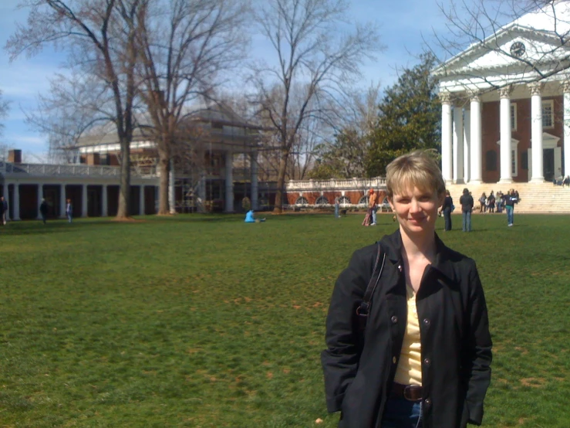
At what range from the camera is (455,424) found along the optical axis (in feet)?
9.53

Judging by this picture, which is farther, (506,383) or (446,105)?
(446,105)

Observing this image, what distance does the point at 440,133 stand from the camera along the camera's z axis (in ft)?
235

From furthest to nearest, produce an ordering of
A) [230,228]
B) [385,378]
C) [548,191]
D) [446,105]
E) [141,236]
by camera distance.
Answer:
[446,105] > [548,191] > [230,228] > [141,236] > [385,378]

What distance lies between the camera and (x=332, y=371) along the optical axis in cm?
300

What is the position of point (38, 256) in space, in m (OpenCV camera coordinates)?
(-7.31, 1.27, 19.12)

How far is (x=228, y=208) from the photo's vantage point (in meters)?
71.8

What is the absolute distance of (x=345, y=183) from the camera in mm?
69875

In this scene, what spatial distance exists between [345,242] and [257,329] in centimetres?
1386

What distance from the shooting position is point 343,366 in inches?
118

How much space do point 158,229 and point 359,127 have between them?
42.6 metres

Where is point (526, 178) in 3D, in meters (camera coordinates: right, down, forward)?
(23.54, -3.50, 62.75)

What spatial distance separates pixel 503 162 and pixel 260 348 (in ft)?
177

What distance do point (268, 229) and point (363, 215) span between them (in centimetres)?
1967

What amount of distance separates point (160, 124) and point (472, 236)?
27385 millimetres

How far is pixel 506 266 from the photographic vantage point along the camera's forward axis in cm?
1511

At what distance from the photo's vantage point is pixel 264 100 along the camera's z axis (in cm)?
5500

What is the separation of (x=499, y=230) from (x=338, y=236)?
22.3ft

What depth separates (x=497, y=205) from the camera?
49.8 meters

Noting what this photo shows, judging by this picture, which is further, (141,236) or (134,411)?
(141,236)

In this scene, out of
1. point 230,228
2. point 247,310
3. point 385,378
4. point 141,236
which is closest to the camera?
point 385,378

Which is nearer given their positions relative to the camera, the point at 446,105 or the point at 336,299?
the point at 336,299

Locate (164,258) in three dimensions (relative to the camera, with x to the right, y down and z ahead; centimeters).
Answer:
(-343, 126, 1833)
